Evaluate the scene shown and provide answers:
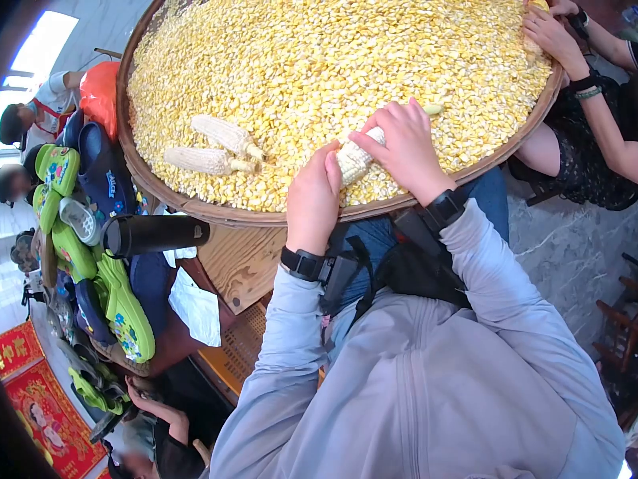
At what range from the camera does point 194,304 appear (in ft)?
1.797

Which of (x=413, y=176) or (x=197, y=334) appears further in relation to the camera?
(x=197, y=334)

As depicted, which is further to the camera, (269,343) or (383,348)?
(269,343)

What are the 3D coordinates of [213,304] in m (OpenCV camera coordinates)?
(-0.252, 0.151, 0.523)

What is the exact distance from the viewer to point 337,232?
44.9 cm

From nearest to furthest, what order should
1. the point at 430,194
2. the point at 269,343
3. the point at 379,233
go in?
the point at 430,194, the point at 269,343, the point at 379,233

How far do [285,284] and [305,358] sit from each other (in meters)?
0.111

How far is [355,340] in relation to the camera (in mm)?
294

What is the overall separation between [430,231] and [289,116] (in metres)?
0.289

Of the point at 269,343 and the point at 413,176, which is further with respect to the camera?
the point at 269,343

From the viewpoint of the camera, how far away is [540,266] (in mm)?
826

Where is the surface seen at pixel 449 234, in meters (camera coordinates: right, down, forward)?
(0.158, -0.005, 0.267)

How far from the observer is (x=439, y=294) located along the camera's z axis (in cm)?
35.1

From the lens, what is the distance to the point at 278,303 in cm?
32.5

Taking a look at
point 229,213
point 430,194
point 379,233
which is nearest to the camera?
point 430,194

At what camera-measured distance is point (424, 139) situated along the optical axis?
0.275 meters

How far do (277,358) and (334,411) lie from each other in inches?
5.50

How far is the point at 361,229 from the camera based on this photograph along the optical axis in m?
0.440

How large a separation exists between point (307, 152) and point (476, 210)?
261 millimetres

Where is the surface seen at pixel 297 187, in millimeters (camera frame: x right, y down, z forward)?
(-29, -67, 312)

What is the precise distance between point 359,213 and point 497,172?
1.269 feet

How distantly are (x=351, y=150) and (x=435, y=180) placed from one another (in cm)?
11.8

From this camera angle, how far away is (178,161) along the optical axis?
0.399 metres
